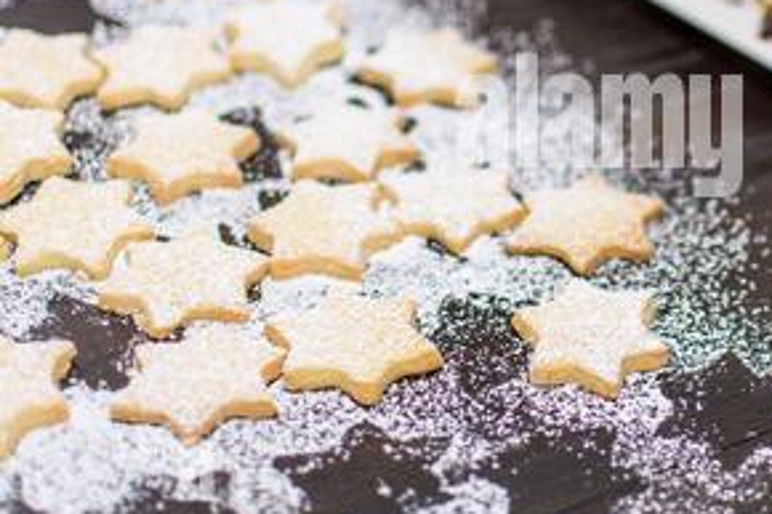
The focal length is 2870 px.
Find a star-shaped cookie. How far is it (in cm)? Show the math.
Position in the image: (200, 382)
Endpoints: (113, 403), (280, 363)
Size in pixels = √((280 - 113)² + (403 - 363)²) = 172 px
Actual size ≈ 4.7 cm
Distance = focal length × actual size / size in pixels = 2870 × 4.7 / 172 = 78.4 cm
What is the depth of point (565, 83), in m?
0.941
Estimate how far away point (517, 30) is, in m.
0.974
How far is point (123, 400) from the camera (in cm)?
77.3
